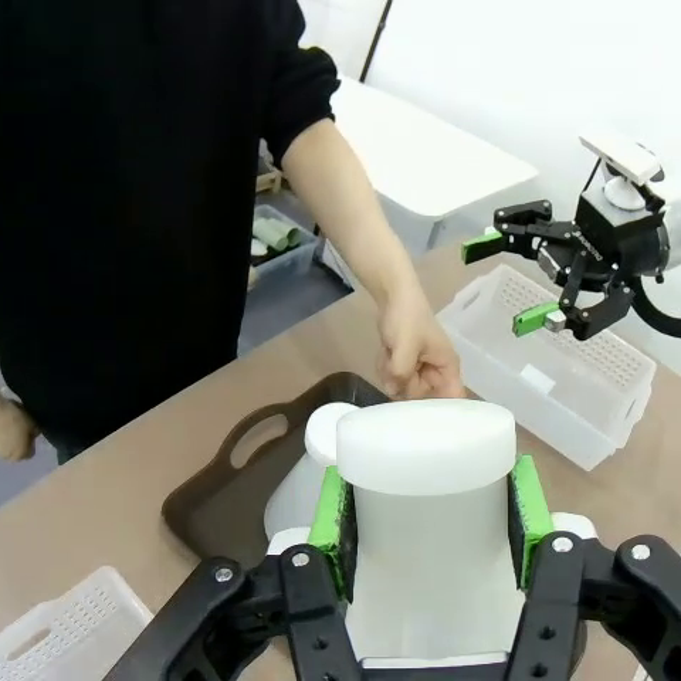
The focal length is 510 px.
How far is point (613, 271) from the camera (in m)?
0.413
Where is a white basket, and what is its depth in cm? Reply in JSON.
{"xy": [576, 393], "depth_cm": 73.3}
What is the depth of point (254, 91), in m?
0.478
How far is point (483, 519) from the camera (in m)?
0.125
